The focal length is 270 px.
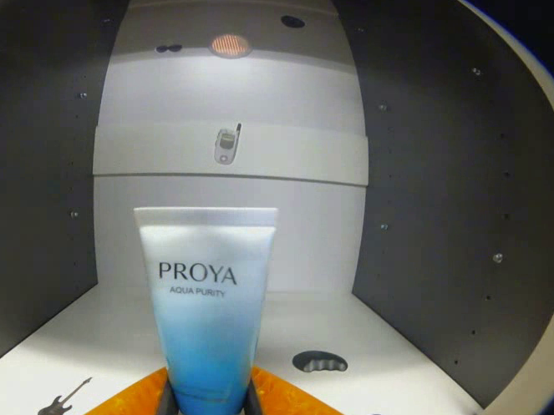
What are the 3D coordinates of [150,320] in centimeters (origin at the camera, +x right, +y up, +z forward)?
(-11.7, -12.1, 21.7)

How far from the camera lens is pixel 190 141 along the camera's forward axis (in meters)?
0.29

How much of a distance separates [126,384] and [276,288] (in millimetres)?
221

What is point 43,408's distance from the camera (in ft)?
0.22

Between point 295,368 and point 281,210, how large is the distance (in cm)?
19.4

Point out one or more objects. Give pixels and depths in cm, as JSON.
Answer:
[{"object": "tube", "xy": [207, 316], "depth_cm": 7.9}, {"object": "shelf floor", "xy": [106, 341], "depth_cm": 16.6}]

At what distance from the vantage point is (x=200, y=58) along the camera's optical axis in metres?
0.30

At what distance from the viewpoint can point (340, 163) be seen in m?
0.33

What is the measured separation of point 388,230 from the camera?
0.28 m

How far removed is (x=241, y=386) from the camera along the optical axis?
91mm

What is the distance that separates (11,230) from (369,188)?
368 millimetres

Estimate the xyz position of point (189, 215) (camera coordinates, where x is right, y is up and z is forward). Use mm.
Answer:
(-25, -2, 76)

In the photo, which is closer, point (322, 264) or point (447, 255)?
point (447, 255)

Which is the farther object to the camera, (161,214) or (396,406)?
(396,406)

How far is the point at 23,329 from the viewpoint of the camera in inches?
4.91

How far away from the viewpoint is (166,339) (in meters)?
0.08

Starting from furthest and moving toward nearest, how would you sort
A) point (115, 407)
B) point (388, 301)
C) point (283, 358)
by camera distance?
point (388, 301) → point (283, 358) → point (115, 407)

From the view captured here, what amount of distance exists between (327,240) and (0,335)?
13.59 inches
